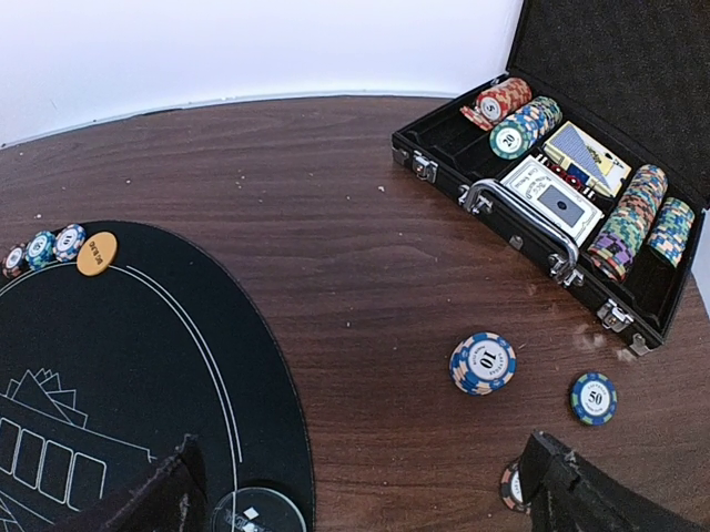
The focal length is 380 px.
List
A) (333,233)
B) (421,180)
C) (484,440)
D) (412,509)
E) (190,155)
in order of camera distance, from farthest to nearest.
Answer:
(190,155)
(421,180)
(333,233)
(484,440)
(412,509)

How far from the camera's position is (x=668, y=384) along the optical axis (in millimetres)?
229

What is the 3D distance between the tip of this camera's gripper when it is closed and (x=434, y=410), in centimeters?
15.7

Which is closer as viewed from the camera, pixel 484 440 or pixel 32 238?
pixel 484 440

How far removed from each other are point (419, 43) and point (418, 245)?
26.2cm

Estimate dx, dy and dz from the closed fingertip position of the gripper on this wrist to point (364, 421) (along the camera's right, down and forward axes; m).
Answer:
(0.001, 0.049, 0.140)

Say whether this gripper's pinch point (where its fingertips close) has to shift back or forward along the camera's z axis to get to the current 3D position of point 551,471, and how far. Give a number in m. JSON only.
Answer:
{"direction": "back", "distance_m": 0.017}

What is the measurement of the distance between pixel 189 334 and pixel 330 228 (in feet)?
0.47

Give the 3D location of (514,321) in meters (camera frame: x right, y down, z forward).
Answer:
(0.117, 0.045, 0.268)

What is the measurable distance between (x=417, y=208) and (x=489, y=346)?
0.14m

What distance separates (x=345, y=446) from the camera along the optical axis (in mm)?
223

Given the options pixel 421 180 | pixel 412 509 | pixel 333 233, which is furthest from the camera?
pixel 421 180

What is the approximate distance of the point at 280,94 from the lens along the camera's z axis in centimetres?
44.3

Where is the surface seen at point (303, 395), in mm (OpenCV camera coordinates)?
(-39, 89, 242)

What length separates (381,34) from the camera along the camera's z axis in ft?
1.27

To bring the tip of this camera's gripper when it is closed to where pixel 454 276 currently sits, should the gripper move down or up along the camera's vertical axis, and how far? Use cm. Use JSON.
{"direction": "up", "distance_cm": 4.4}

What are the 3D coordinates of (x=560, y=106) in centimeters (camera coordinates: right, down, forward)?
(23.0, -17.9, 36.5)

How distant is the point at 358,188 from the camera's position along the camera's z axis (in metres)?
0.34

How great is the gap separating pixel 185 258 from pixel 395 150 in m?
0.22

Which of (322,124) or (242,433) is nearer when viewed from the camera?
(242,433)

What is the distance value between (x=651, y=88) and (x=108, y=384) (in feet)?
1.88

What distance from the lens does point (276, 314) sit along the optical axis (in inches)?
10.82

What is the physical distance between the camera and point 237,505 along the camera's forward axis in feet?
0.64

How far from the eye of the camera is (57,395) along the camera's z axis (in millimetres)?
229

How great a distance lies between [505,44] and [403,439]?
0.44m

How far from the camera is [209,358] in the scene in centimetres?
25.3

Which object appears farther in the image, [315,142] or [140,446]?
[315,142]
